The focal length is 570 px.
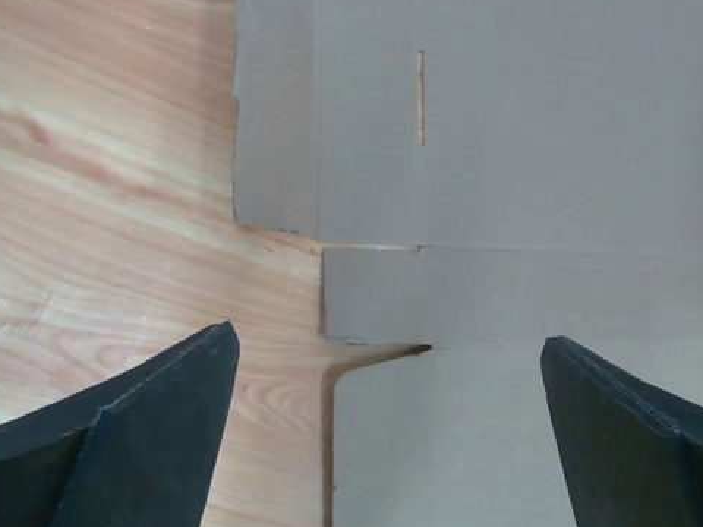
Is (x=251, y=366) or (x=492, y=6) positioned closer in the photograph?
(x=251, y=366)

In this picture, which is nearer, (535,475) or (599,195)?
(535,475)

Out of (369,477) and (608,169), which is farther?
(608,169)

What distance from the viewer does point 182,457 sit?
0.379 feet

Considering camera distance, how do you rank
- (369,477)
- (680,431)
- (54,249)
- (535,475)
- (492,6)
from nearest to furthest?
(680,431), (54,249), (369,477), (535,475), (492,6)

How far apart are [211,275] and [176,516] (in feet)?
0.670

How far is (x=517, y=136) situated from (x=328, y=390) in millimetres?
198

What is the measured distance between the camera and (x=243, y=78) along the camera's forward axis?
12.70 inches

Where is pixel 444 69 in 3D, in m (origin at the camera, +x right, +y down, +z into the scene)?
(0.058, -0.121, 0.354)

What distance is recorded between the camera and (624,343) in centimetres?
36.7

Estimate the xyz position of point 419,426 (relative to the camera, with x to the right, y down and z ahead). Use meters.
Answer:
(0.039, 0.093, 0.324)

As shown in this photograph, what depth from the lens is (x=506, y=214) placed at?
1.165 feet

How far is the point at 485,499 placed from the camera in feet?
1.094

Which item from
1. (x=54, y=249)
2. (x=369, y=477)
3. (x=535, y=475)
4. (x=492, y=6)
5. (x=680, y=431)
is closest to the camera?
(x=680, y=431)

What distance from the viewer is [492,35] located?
0.365 m

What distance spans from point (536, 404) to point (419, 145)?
0.175 m

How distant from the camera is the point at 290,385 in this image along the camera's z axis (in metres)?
0.313

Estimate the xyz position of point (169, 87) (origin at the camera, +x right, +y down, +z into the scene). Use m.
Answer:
(-0.097, -0.094, 0.312)

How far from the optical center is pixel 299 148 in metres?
0.326

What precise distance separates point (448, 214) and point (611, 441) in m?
0.255

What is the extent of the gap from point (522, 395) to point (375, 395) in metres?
0.097

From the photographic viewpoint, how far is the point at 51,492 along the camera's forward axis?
7.3 centimetres

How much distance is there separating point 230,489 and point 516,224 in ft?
0.743
